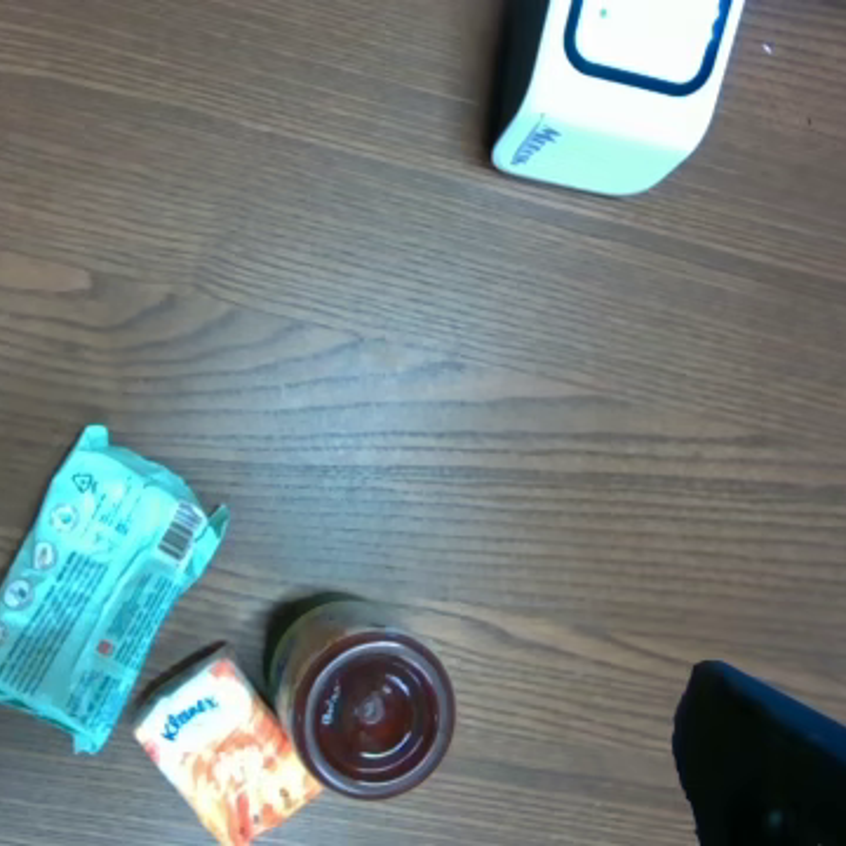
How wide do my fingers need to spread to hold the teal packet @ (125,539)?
2.7 inches
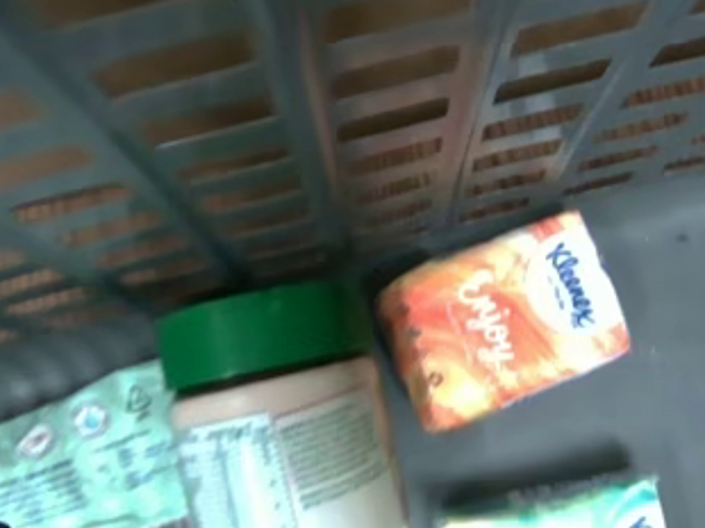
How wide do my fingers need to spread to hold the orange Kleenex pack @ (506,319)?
2.1 inches
